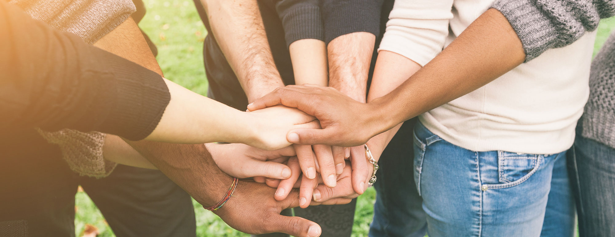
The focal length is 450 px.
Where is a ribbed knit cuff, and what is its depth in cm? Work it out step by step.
Pixel: (134, 99)
Endpoints: (129, 61), (139, 139)
Size in pixels = √((139 − 129)² + (139 − 61)²) = 79 px
True size ≈ 9.3 cm
Depth = focal length × true size ÷ size in pixels = 450 × 9.3 ÷ 79 = 53.0 cm
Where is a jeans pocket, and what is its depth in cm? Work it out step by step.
Pixel: (418, 160)
Endpoints: (415, 134), (418, 195)
Size in pixels = √((418 − 415)² + (195 − 134)²) = 61 px
True size ≈ 11.3 cm
Depth = focal length × true size ÷ size in pixels = 450 × 11.3 ÷ 61 = 83.4 cm
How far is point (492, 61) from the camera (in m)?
0.643
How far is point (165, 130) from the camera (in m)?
0.564
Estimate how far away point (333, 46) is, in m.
0.833
